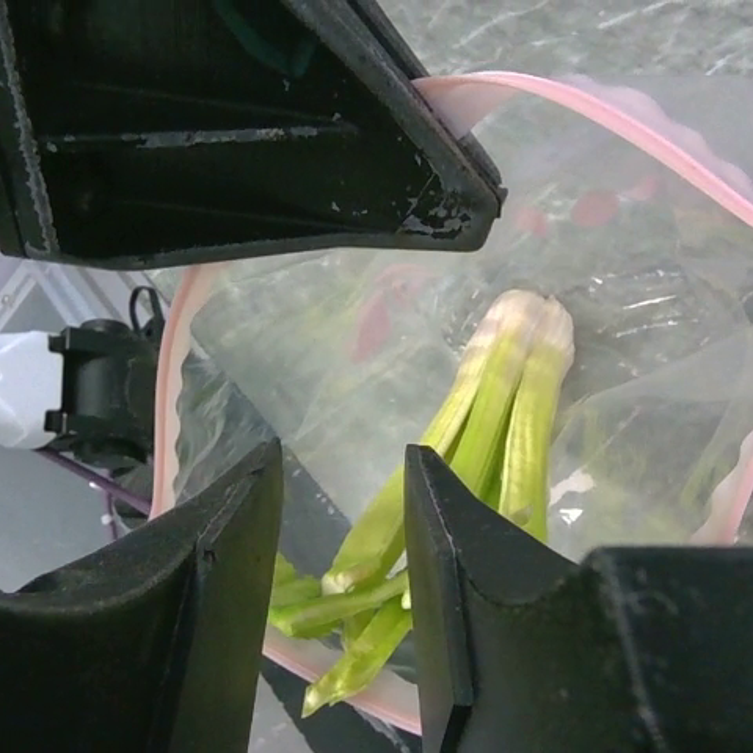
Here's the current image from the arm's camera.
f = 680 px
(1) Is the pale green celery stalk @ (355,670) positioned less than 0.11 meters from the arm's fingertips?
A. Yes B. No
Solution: A
